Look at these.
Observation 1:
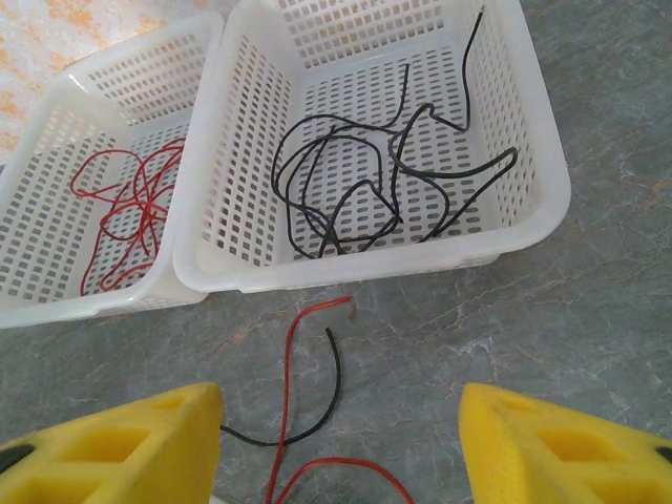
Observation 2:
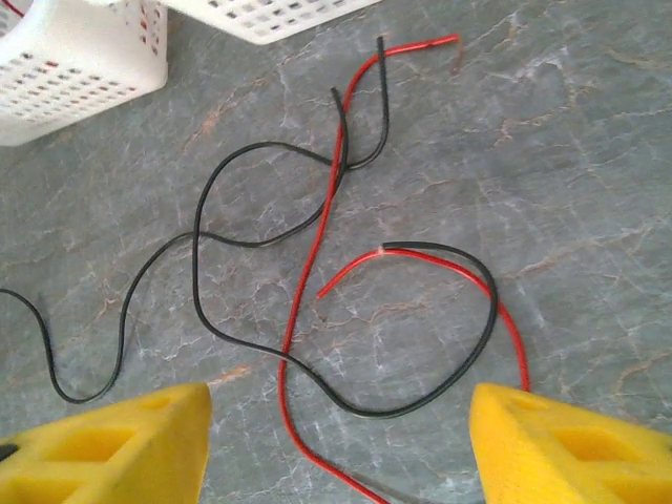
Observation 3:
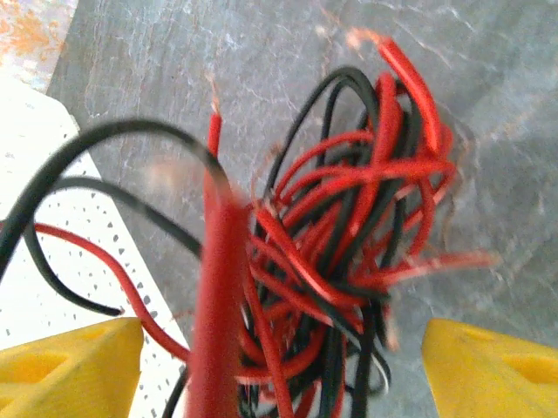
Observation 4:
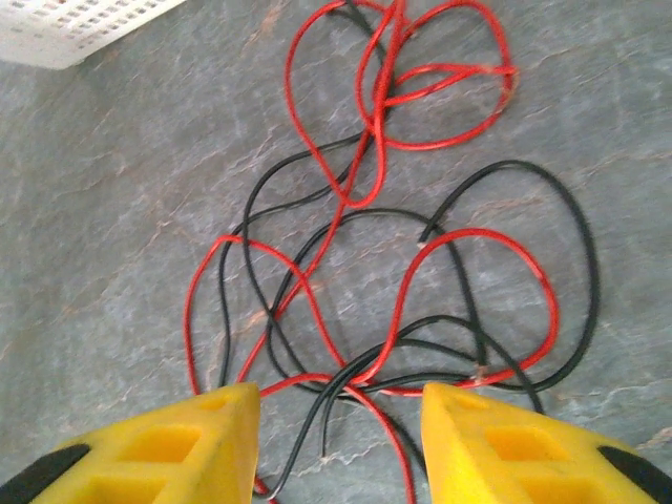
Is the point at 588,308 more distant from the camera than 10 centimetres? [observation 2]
Yes
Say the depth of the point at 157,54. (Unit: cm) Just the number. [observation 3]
19.5
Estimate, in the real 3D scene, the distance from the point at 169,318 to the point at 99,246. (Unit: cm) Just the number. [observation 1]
16.1
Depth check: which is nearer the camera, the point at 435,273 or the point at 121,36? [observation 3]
point at 435,273
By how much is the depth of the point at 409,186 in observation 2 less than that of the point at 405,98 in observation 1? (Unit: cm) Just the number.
21.0
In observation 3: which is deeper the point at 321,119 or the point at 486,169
point at 321,119
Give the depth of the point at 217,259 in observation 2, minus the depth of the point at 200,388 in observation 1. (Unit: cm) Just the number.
17.7
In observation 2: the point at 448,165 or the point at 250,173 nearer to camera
point at 448,165
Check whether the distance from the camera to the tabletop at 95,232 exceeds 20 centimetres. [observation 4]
Yes
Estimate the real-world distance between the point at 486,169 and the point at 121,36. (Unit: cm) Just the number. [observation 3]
21.9
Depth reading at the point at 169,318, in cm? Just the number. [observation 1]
41.4
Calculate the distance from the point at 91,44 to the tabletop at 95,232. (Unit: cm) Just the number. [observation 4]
14.5
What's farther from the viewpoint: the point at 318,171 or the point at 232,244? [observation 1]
point at 318,171
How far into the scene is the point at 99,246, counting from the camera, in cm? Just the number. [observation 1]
49.4
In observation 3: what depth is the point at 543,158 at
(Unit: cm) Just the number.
10.0
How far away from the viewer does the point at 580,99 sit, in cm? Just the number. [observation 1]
36.2
